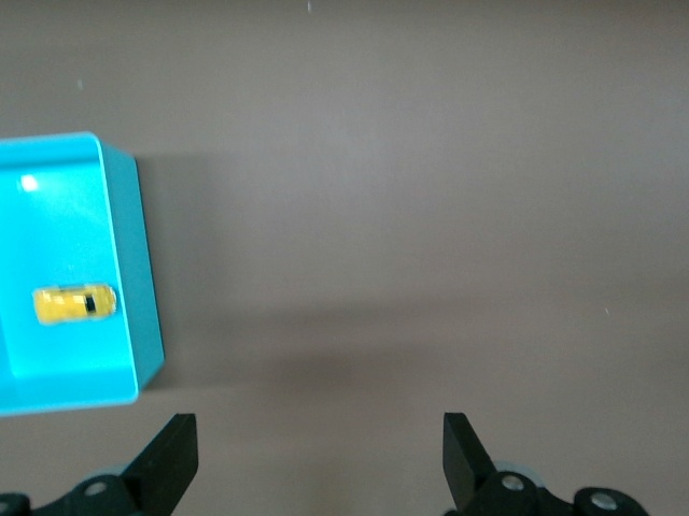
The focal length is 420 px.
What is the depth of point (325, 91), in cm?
56.5
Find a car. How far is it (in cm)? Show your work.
Location: (72, 304)
Edge pixels: (73, 287), (77, 319)
Apparent size = √((77 − 73)² + (319 − 287)²) = 32 px
Physical size ≈ 4.4 cm
Depth = focal length × physical size / apparent size = 420 × 4.4 / 32 = 57.8 cm
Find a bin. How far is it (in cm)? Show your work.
Location: (136, 270)
Edge pixels: (59, 135), (84, 407)
Apparent size = √((84 − 59)² + (407 − 135)²) = 273 px
Physical size ≈ 33.1 cm
Depth = focal length × physical size / apparent size = 420 × 33.1 / 273 = 50.9 cm
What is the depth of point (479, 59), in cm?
56.4
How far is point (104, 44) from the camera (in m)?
0.551
